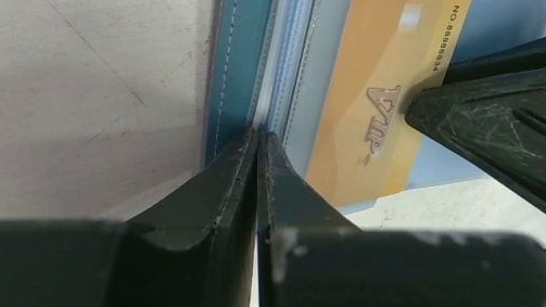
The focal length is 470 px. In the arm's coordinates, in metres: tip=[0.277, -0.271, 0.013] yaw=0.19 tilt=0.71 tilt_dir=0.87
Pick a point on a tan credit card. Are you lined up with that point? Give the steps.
Tan credit card: pixel (405, 20)
Spot straight below the gripper: (246, 130)
Gap right in the image: about 0.054 m
Gap up in the image: about 0.032 m
Image right, in the arm's axes = (cos(yaw), sin(yaw)) = (cos(0.19), sin(0.19)) = (0.982, 0.189)
Image up, in the arm's axes = (-sin(yaw), cos(yaw)) = (-0.189, 0.982)
Move = gap right * image right + gap up * image up = 0.054 * (0.982, 0.189) + 0.032 * (-0.189, 0.982) = (0.047, 0.042) m
Goal = tip + move = (0.277, -0.271) + (0.047, 0.042) = (0.324, -0.229) m
Length of the move = sqrt(0.047^2 + 0.042^2) = 0.063 m
Lined up (within 0.02 m)? 0.063 >= 0.02, so no
